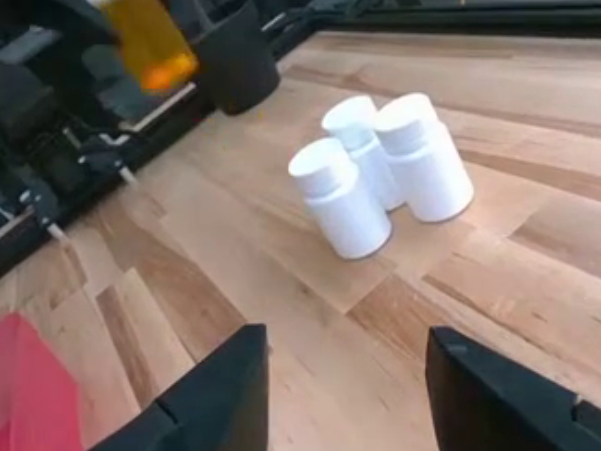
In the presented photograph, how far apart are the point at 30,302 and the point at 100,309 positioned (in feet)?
0.464

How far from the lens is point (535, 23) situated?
48.6 cm

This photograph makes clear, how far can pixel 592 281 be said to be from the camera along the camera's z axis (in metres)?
0.281

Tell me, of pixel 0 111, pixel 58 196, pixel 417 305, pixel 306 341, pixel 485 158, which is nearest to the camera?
pixel 417 305

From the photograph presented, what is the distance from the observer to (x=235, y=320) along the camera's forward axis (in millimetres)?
404

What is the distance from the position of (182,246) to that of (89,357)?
0.404ft

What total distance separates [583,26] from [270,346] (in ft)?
1.085

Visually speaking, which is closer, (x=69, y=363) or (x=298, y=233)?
(x=298, y=233)

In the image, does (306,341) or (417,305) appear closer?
(417,305)

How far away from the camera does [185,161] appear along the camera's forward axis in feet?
2.255

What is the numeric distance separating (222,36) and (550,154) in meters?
0.408

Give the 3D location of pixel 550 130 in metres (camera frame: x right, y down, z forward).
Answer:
(0.161, -0.061, 0.385)

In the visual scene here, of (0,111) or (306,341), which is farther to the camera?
(0,111)

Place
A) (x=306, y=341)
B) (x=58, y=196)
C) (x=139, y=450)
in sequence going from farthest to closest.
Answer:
(x=58, y=196) → (x=306, y=341) → (x=139, y=450)

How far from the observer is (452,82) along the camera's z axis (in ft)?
1.646

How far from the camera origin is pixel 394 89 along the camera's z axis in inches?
21.62

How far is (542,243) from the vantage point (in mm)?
317

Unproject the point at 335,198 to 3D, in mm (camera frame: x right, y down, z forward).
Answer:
(21, -16, 362)

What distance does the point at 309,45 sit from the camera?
77.8 centimetres

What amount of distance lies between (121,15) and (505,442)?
0.337m

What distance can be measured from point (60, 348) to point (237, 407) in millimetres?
479

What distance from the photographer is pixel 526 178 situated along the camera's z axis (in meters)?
0.362

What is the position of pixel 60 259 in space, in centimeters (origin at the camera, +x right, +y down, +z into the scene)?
(-26.8, 3.8, 66.0)
